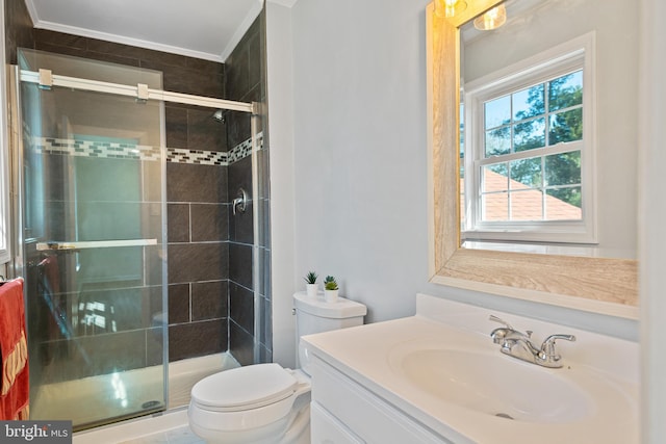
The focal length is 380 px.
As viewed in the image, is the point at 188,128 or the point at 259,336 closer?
the point at 259,336

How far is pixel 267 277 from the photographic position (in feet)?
7.65

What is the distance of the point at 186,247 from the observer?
2973 mm

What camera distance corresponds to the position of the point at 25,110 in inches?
76.5

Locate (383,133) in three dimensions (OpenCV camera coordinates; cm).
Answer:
(21, -36, 156)

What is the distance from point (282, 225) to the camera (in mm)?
2318

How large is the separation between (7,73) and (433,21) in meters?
2.04

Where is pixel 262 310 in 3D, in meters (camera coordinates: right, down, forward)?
(-0.45, 0.57, 2.43)

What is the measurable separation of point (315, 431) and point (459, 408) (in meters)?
0.54

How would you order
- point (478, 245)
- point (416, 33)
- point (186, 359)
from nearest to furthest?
1. point (478, 245)
2. point (416, 33)
3. point (186, 359)

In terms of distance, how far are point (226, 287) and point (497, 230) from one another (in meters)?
2.49

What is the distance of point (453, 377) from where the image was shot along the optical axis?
40.1 inches

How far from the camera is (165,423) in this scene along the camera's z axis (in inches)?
83.0

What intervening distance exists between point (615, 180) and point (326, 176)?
1.32 metres

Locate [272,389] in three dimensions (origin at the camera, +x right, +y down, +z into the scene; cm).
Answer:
(-25, 68, 154)

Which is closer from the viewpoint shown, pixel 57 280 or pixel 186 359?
pixel 57 280

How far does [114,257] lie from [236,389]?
1.10 metres

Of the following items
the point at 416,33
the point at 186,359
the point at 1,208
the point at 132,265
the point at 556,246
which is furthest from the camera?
the point at 186,359

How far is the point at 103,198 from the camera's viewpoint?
2064 mm

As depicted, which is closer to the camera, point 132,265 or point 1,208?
point 1,208

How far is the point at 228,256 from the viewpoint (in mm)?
3133

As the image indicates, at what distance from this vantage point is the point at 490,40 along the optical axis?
116 centimetres

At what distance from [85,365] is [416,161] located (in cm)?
206
